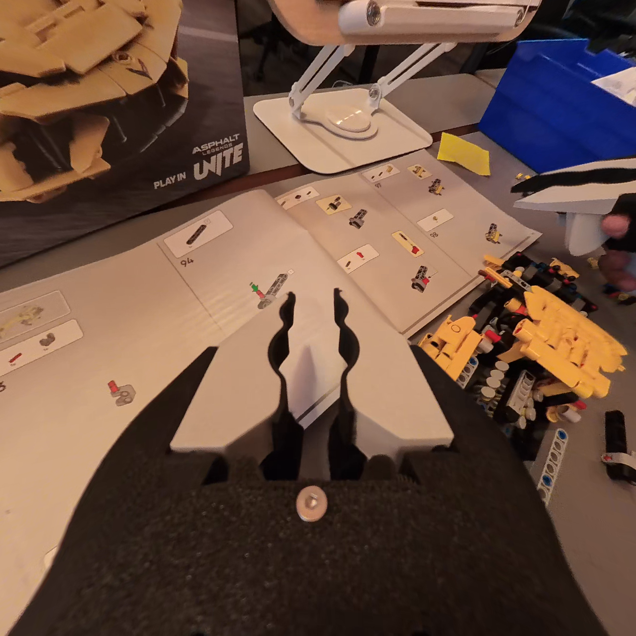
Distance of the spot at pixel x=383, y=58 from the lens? 229 centimetres
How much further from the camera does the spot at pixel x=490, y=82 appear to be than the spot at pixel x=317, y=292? 35 centimetres
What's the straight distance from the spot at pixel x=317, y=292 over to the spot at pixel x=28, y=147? 20 centimetres
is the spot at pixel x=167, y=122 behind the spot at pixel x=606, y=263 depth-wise no
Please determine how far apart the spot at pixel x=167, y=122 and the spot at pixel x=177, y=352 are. 18 centimetres
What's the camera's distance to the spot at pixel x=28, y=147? 16 centimetres
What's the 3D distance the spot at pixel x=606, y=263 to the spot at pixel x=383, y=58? 299 centimetres
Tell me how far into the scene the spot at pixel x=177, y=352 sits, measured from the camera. 18 centimetres
